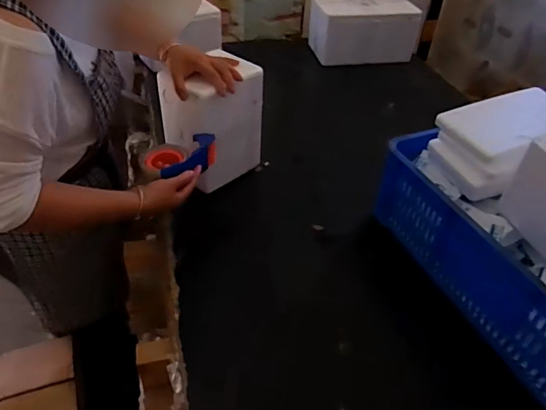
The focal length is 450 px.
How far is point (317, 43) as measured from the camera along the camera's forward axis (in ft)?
5.048

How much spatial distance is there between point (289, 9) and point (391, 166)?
41.57 inches

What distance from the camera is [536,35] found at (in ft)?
5.126

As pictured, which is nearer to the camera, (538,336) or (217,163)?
(538,336)

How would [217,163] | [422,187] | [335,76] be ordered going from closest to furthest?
[422,187] < [217,163] < [335,76]

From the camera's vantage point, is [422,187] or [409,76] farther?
[409,76]

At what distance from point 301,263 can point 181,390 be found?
0.959ft

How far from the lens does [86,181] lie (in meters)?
0.865

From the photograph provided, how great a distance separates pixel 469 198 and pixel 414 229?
117mm

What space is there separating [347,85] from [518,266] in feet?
3.609

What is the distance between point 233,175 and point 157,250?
243 mm

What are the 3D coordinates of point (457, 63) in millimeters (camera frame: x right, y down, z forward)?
(802, -615, 1939)

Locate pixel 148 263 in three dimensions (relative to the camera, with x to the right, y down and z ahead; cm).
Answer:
(-26.5, 12.5, 94.6)

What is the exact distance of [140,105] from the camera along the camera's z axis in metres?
1.493

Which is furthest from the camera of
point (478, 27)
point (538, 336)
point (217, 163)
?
point (478, 27)

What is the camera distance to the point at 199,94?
0.852 meters

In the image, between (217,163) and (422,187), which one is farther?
(217,163)

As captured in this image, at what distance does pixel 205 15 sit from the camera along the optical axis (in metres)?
1.402

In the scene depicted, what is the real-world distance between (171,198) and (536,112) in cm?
68.3

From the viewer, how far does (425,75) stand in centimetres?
147.8

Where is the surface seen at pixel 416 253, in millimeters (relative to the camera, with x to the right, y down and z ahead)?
(278, 95, 864)

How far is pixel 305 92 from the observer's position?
1679 millimetres

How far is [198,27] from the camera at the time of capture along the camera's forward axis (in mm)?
1423
